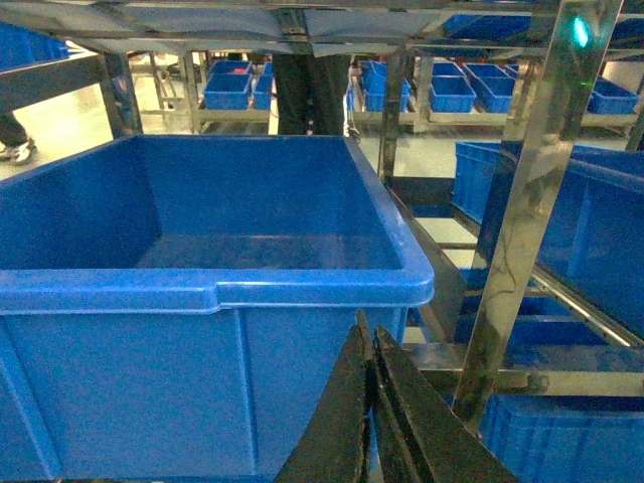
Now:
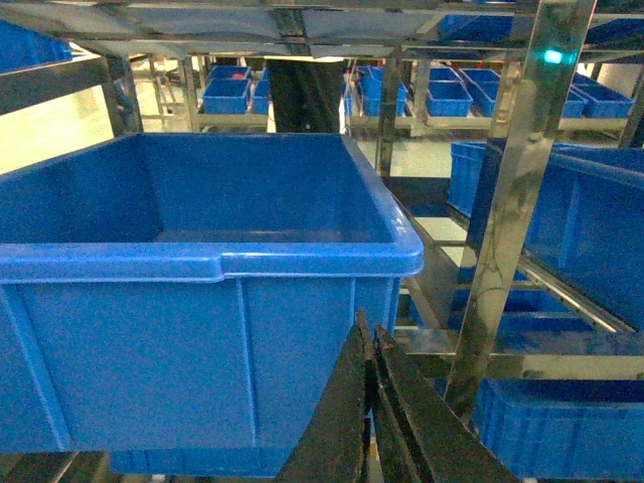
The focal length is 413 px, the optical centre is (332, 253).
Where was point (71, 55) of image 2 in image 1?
[68, 53]
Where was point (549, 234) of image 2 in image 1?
[559, 240]
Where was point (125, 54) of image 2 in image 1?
[123, 52]
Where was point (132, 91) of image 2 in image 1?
[130, 88]
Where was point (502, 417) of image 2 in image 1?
[507, 425]
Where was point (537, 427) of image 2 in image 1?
[543, 435]
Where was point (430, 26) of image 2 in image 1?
[435, 25]
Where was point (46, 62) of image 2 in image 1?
[42, 61]
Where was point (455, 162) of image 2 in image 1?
[460, 162]
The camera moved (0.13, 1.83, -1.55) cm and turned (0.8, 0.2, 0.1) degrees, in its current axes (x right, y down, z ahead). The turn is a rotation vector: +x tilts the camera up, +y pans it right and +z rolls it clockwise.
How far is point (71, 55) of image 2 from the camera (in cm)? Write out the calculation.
In image 1: (68, 53)
Lens distortion: small
Without the rotation = (68, 53) rotated by (-0.8, -0.2, -0.1) degrees = (67, 60)
Shift in y = 60 - 55 = 5 px, too small to triangulate
Depth by eye ≈ 85.0 cm
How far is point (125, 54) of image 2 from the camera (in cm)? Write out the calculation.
In image 1: (123, 52)
Lens distortion: small
Without the rotation = (123, 52) rotated by (-0.8, -0.2, -0.1) degrees = (122, 59)
Shift in y = 59 - 54 = 5 px, too small to triangulate
Depth by eye ≈ 90.6 cm
